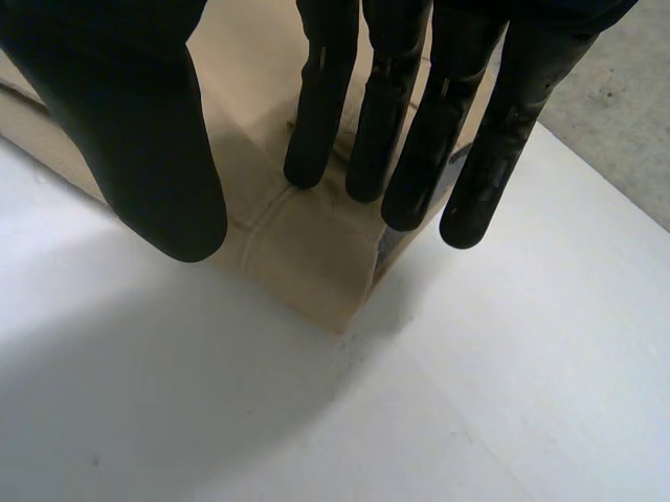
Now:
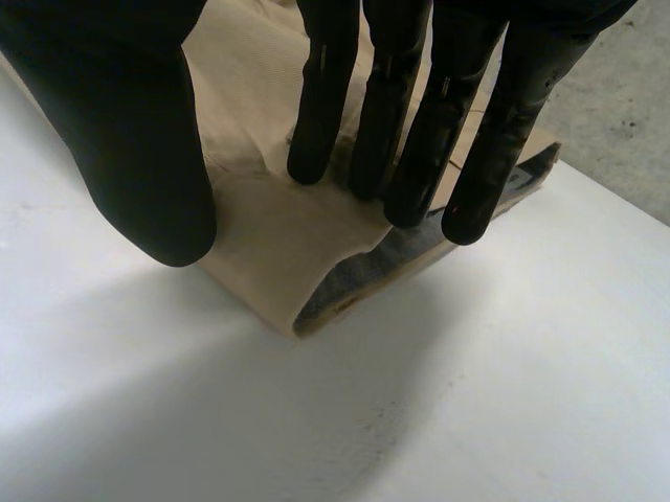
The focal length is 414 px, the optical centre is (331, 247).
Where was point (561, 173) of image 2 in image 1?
[537, 136]
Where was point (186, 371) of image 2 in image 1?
[199, 299]
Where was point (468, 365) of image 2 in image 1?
[428, 307]
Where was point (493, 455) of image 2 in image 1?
[440, 377]
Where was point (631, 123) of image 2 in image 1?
[609, 94]
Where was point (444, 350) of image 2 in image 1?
[410, 294]
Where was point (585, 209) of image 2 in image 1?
[553, 175]
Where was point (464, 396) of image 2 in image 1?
[422, 332]
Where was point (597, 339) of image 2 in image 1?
[539, 293]
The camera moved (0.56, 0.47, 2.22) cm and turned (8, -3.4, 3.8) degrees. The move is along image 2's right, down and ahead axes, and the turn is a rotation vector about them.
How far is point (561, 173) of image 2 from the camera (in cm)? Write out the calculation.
Match in image 1: (537, 136)
Lens distortion: small
Corrected for the turn = (537, 136) rotated by (-8, 3.4, -3.8) degrees = (556, 180)
Disparity in y = 180 − 173 = 7 px, too small to triangulate
Depth by eye ≈ 51.6 cm
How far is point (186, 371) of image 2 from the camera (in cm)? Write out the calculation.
Match in image 1: (199, 299)
Lens distortion: small
Corrected for the turn = (199, 299) rotated by (-8, 3.4, -3.8) degrees = (228, 366)
Disparity in x = 228 − 186 = 42 px
Pixels from centre = 228 − 331 = -103 px
Depth = (focal length × move right − pixels from centre × move ahead) / disparity = (414 × 0.56 − (-103) × 2.22) / 42 = (231.84 − (-228.66)) / 42 = 460.5 / 42 = 11.0 cm
